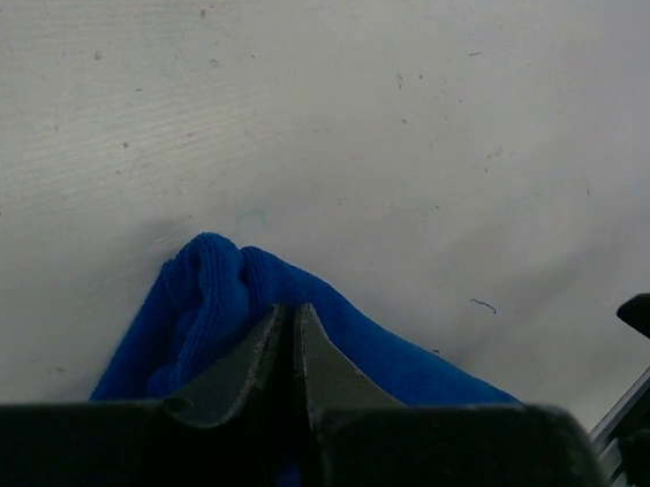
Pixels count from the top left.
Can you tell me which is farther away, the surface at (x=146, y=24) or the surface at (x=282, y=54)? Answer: The surface at (x=282, y=54)
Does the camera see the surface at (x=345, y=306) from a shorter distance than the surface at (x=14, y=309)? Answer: Nope
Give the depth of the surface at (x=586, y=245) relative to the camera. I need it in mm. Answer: About 321 mm
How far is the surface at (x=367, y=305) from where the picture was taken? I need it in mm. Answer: About 215 mm
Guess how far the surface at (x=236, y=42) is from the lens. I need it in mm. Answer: About 178 mm
